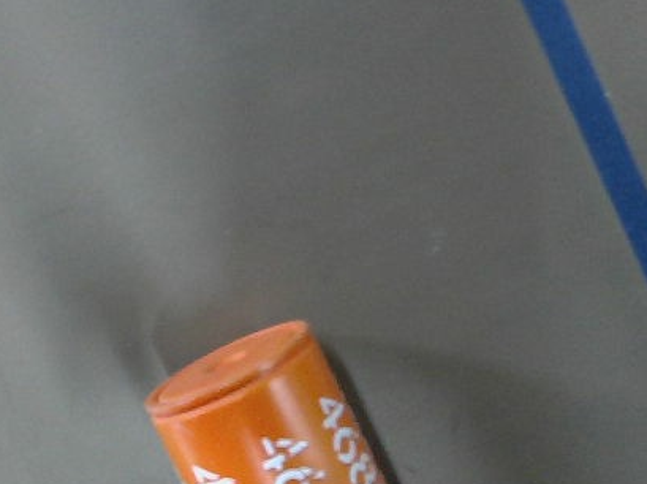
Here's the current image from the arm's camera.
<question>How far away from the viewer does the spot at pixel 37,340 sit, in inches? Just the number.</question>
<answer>8.0</answer>
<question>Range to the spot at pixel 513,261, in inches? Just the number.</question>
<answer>8.1</answer>
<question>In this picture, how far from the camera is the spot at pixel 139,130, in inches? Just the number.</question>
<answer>7.8</answer>
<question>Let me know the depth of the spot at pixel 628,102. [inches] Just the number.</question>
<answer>7.9</answer>
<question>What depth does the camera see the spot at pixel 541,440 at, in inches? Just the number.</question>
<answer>8.2</answer>
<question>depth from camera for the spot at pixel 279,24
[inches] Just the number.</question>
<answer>7.8</answer>
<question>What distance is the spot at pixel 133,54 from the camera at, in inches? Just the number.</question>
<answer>7.7</answer>
